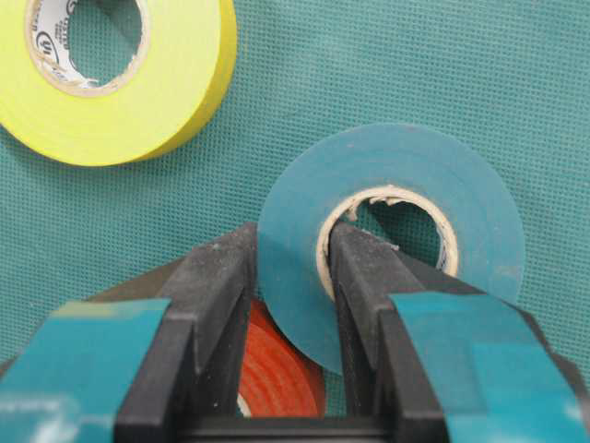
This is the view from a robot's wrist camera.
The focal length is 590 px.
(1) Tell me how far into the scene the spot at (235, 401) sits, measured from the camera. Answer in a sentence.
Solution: That's 0.137m.
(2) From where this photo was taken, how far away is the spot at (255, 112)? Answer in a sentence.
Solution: I'd estimate 0.175m.
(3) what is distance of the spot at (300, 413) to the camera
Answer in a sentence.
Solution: The camera is 0.165m from the spot at (300, 413).
